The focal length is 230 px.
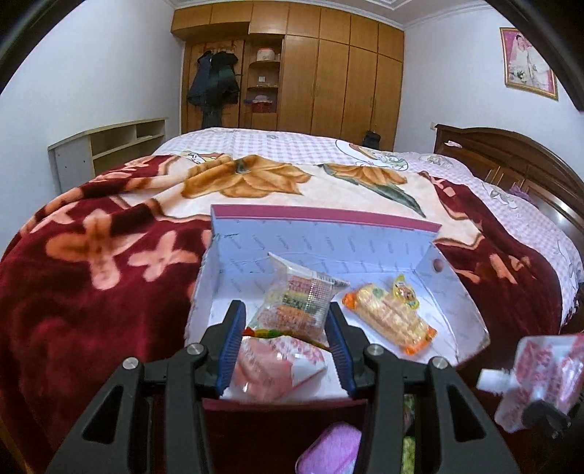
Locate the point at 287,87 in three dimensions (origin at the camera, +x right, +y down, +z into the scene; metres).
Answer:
(0.057, -1.945, 2.170)

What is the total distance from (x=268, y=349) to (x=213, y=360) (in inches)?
3.74

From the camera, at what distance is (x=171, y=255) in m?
0.264

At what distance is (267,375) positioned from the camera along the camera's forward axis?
0.141 m

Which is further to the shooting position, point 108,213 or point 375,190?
point 375,190

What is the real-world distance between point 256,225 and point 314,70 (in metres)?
2.832

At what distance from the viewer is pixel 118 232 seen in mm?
275

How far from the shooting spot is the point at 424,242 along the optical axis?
25.1 cm

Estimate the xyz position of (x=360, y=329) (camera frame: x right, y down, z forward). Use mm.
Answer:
(35, 36, 91)

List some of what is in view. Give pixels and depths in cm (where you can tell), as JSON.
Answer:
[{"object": "pink-and-white snack bag", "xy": [277, 364], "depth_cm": 15.0}, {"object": "dark red flowered blanket", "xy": [84, 291]}, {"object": "open pink box", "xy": [321, 215], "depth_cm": 22.6}, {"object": "small yellow candy", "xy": [403, 291], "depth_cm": 23.1}, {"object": "pink case", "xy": [328, 452]}]

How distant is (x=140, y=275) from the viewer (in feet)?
0.748

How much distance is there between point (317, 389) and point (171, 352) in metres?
0.128

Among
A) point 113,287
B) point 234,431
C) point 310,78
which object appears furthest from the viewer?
point 310,78

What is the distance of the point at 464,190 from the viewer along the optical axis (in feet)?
2.188

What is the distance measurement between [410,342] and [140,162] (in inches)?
29.95

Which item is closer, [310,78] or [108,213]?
[108,213]

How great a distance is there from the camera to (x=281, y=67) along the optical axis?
2013 millimetres

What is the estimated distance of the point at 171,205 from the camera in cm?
38.9
